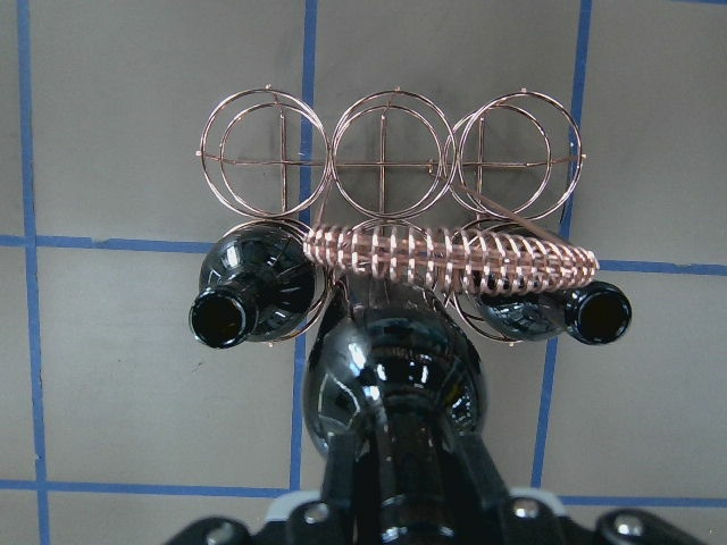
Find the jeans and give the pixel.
not in view
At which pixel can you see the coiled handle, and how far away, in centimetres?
(454,256), 15.5 centimetres
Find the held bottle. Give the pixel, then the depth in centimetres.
(392,386), 17.4 centimetres
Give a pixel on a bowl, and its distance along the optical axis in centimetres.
bowl not found
